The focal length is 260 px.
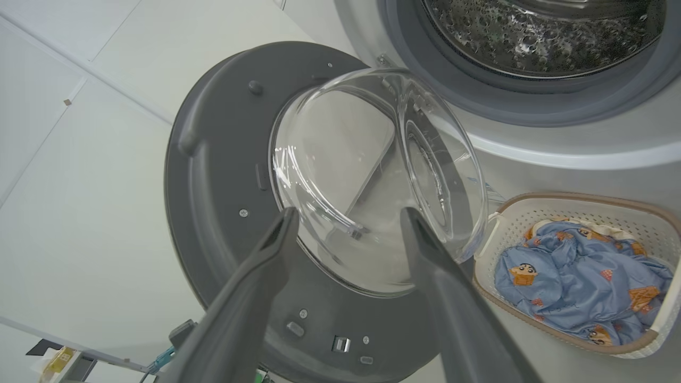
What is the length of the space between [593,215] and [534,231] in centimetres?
11.4

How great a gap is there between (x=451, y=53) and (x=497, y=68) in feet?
0.242

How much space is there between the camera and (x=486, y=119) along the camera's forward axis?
45.5cm

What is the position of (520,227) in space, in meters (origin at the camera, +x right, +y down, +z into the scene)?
(0.398, 0.040, 0.569)

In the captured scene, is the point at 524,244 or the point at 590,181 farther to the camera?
the point at 524,244

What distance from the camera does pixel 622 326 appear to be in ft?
1.256

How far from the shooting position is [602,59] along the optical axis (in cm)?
28.4

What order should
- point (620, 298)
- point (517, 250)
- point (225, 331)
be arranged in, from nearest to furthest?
point (225, 331)
point (620, 298)
point (517, 250)

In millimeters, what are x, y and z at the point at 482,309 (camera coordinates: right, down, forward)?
(38, 26, 68)

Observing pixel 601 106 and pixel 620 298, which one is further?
pixel 620 298

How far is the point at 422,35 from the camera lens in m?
0.393

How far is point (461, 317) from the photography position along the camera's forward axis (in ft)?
0.223

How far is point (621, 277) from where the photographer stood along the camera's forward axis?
15.17 inches

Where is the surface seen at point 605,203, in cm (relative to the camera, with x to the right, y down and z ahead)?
(43.4, -0.9, 41.0)

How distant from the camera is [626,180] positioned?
13.80 inches

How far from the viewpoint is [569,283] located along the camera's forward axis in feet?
1.452

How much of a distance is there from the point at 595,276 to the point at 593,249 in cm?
5.6

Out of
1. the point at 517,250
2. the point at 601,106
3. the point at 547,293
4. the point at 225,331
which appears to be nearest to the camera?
the point at 225,331

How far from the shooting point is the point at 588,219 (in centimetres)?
46.2

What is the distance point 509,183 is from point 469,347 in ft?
1.991

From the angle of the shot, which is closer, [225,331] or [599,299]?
[225,331]

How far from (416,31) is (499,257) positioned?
18.57 inches

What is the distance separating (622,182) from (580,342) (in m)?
0.251
